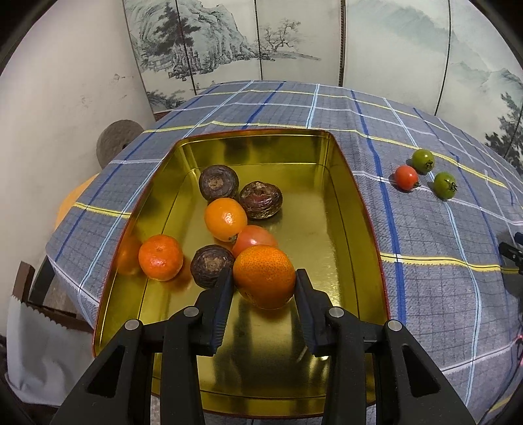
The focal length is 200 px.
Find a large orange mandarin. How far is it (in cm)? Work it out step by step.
Position in the image: (264, 276)
Opposite edges: (241, 252), (290, 297)
Span in the image = sqrt((290 - 241)^2 + (297 - 252)^2) = 67 px
Actual span: about 3.8 cm
Depth = focal length * actual span / span in the image = 200 * 3.8 / 67 = 11.3 cm
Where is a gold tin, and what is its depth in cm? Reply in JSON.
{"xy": [356, 203], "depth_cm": 13.7}
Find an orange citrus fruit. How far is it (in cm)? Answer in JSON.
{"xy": [226, 219], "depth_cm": 15.5}
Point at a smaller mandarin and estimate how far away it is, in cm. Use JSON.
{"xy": [160, 257], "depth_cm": 13.6}
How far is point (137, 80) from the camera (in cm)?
108.9
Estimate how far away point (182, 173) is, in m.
0.217
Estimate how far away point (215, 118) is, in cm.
34.6
